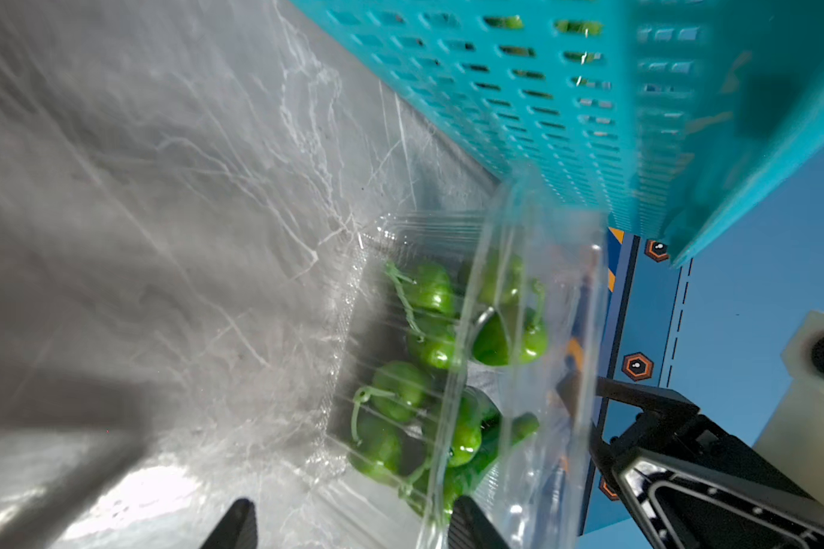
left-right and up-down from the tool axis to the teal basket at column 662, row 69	58 millimeters to the right, then 89 millimeters up
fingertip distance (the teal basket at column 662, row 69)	109 millimeters
